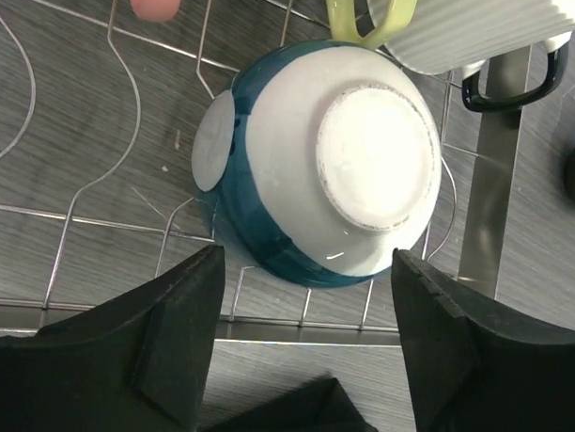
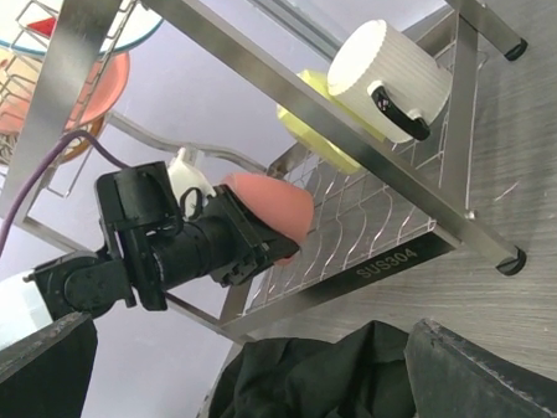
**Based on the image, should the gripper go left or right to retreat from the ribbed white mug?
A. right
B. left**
B. left

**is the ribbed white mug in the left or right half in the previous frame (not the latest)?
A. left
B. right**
B. right

